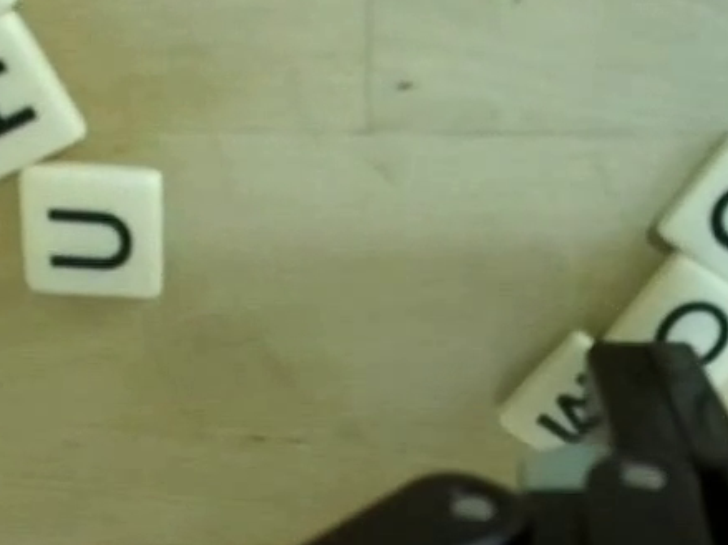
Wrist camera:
- Which of these is closer to the viewer: the spot at pixel [629, 477] or the pale wooden worktop located at [340, 247]?
- The spot at pixel [629, 477].
- How far does the camera sit from the spot at pixel [344, 245]?
- 6.9 in.
- Looking at this photo, what's the depth of the spot at pixel [67, 456]?
- 7.4 in.
- How far is the spot at pixel [644, 318] from me, looking through this camera?
- 7.0 in.
